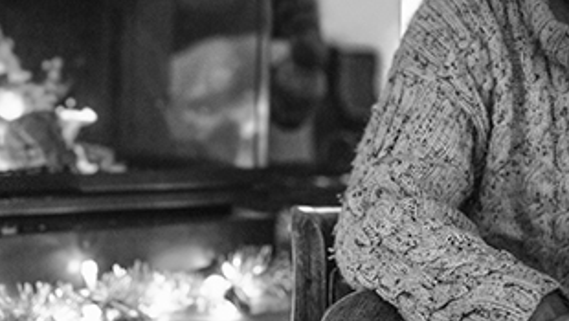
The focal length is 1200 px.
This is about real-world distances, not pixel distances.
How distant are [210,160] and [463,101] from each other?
1471mm

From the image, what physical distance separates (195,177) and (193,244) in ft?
0.55

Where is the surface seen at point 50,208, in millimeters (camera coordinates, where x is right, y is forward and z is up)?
(-493, 2525, -101)

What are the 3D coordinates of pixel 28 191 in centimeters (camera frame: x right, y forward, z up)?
(-54, 254, -7)

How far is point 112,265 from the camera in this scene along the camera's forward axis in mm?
2588

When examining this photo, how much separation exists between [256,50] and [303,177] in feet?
1.13

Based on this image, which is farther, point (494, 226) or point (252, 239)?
point (252, 239)

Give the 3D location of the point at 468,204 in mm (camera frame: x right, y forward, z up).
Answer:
(232, 1528, -55)

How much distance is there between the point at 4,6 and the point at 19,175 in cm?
36

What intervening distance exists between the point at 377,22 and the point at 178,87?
0.61m

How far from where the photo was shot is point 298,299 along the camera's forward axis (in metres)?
1.55

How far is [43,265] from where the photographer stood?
8.12ft

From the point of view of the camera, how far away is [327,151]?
3061 mm

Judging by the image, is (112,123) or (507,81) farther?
(112,123)

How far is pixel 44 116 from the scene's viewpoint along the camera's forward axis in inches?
103

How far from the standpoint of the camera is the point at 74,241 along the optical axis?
252cm

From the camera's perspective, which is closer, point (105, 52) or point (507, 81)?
point (507, 81)

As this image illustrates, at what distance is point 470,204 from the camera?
153 cm

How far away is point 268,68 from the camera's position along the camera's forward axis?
2953 mm

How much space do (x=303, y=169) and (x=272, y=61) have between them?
286mm

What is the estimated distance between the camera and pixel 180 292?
2.51 metres
